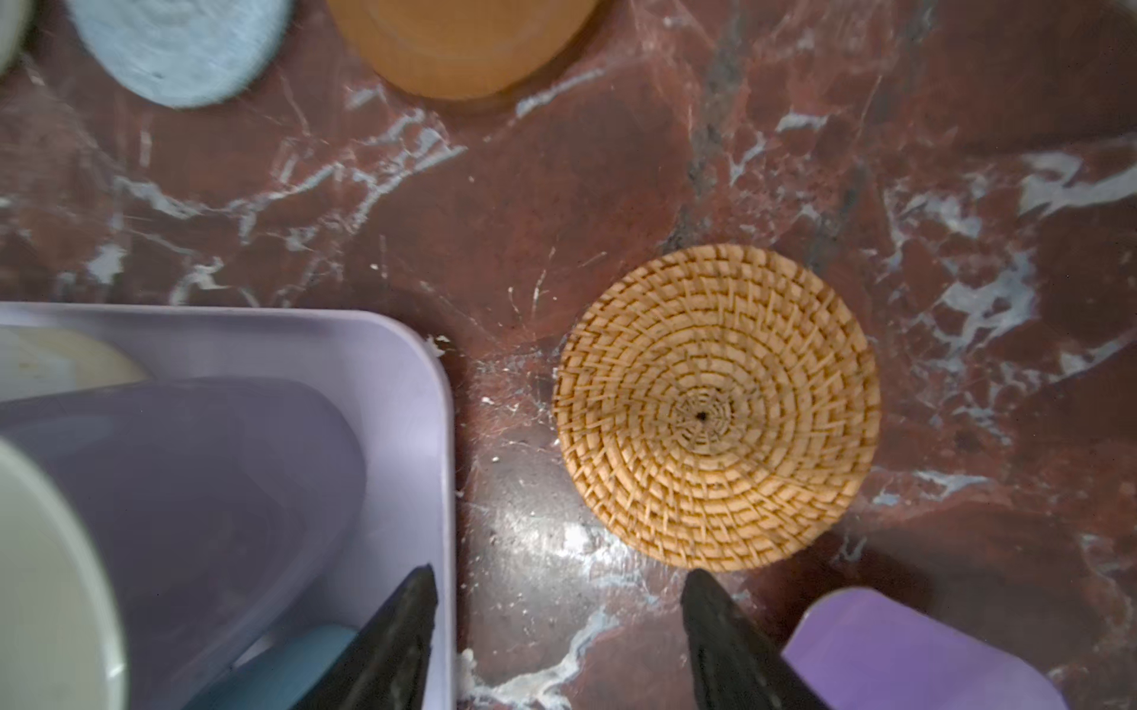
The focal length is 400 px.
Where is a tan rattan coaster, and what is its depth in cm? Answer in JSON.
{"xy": [716, 400], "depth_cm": 13.9}
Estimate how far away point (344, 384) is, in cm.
16.1
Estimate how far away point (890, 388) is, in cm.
13.2
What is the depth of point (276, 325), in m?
0.161
